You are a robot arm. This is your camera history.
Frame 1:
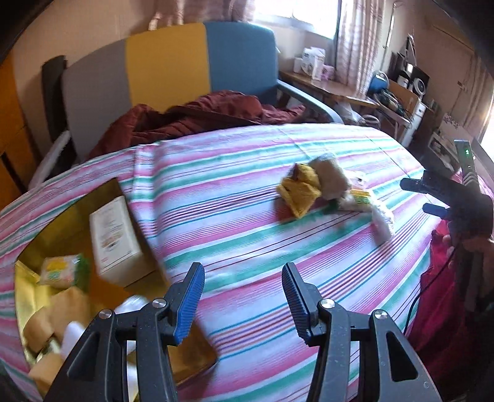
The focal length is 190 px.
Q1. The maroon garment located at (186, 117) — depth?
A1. About 47.1 centimeters

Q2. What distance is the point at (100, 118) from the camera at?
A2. About 62.4 centimeters

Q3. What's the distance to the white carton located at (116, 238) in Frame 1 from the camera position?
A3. About 17.7 centimeters

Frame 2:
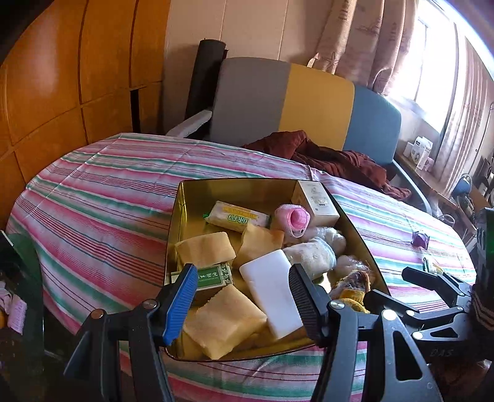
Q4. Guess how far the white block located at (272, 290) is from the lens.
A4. About 19.5 centimeters

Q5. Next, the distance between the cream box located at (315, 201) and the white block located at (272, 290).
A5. About 18.0 centimeters

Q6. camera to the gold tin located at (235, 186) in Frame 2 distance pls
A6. About 34.3 centimeters

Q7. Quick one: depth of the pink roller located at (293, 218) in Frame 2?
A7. About 26.7 centimeters

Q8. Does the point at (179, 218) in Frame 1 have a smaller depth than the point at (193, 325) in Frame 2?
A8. No

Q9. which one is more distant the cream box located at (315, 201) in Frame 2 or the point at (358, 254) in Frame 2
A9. The cream box located at (315, 201) in Frame 2

